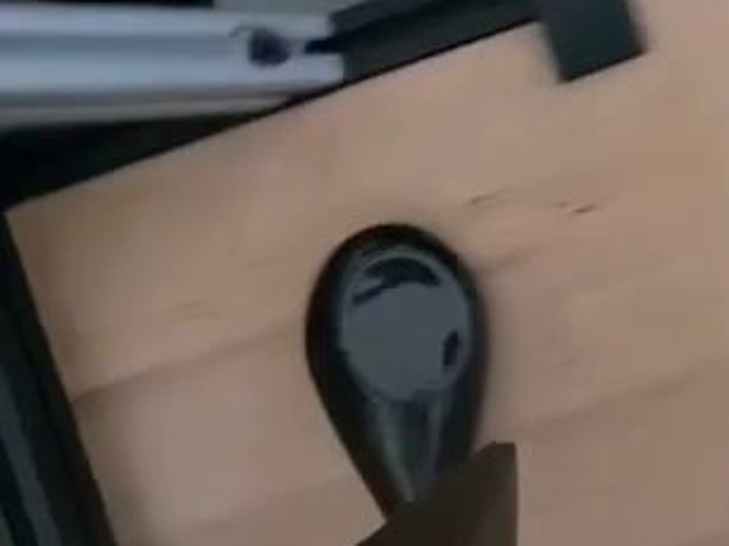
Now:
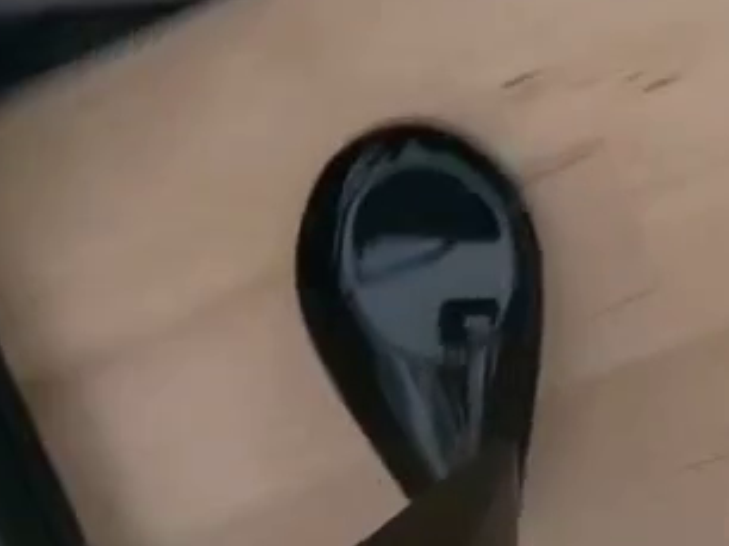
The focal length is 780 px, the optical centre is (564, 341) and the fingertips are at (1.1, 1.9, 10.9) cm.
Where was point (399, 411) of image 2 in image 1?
[375, 441]
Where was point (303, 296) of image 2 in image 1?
[309, 348]
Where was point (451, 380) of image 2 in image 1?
[416, 419]
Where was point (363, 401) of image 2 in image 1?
[349, 432]
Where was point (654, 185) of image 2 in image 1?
[579, 282]
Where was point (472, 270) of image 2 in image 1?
[437, 337]
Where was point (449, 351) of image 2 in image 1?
[416, 397]
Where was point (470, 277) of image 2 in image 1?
[435, 342]
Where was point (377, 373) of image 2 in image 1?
[362, 410]
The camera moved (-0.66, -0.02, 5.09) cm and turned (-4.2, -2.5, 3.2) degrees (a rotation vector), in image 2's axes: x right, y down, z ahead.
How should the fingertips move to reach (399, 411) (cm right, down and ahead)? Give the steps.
In image 1: (375, 441)
Lens distortion: small
Corrected for the turn = (375, 441) rotated by (4.2, 2.5, -3.2) degrees = (416, 392)
Disparity in y = 392 − 411 = -19 px
Pixels from centre = 392 − 341 = 51 px
Depth = (focal length × move down − pixels from centre × move ahead) ÷ disparity = (780 × (-0.02) − 51 × 5.09) ÷ (-19) = (-15.6 − 259.59) ÷ (-19) = -275.19 ÷ (-19) = 14.5 cm
Right of the camera = (x − centre x) × depth ÷ focal length = (399 − 564) × 14.5 ÷ 780 = -3.1 cm
Down from the camera = (y − centre y) × depth ÷ focal length = (411 − 341) × 14.5 ÷ 780 = 1.3 cm
From the fingertips = (right, down, depth) − fingertips = (-3.1, 1.3, 14.5) − (1.1, 1.9, 10.9) = (-4.2, -0.6, 3.6) cm
Would closing now pinch that exact spot? no
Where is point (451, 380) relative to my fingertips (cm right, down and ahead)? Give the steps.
In image 1: (416, 419)
Lens distortion: small, but the shift is too small to rely on once the turn is undone
Estimated depth ≈ 15.1 cm
Right of the camera = (x − centre x) × depth ÷ focal length = (451 − 564) × 15.1 ÷ 780 = -2.2 cm
Down from the camera = (y − centre y) × depth ÷ focal length = (380 − 341) × 15.1 ÷ 780 = 0.8 cm
From the fingertips = (right, down, depth) − fingertips = (-2.2, 0.8, 15.1) − (1.1, 1.9, 10.9) = (-3.3, -1.1, 4.2) cm
Would closing now pinch that exact spot? no
